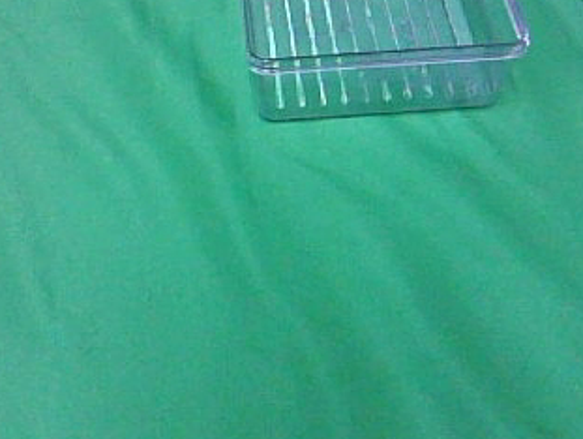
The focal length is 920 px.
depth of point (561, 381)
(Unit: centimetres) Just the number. 38.7
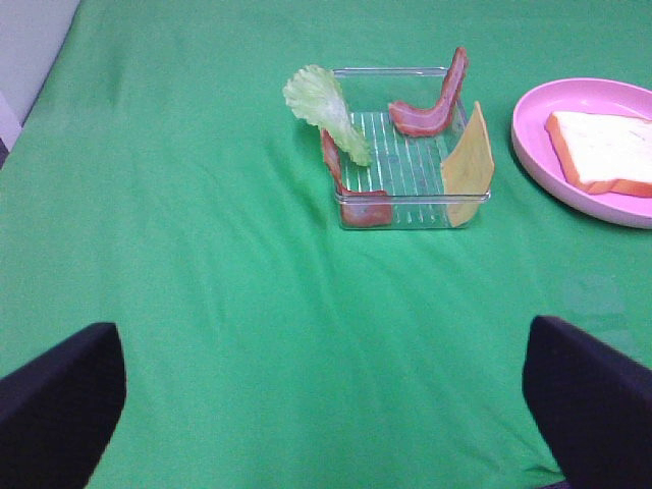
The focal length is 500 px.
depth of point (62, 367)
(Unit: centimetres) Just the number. 9.4
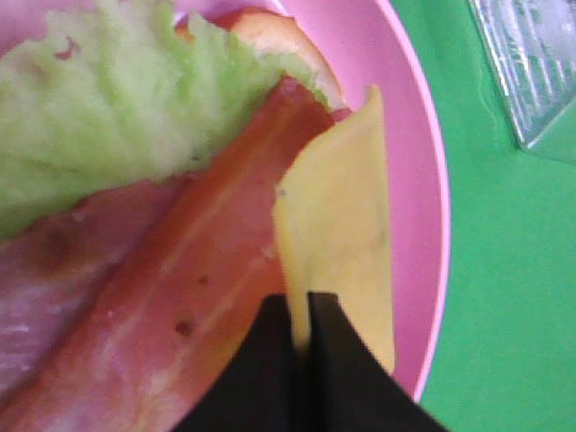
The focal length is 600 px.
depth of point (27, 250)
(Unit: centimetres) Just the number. 12.2
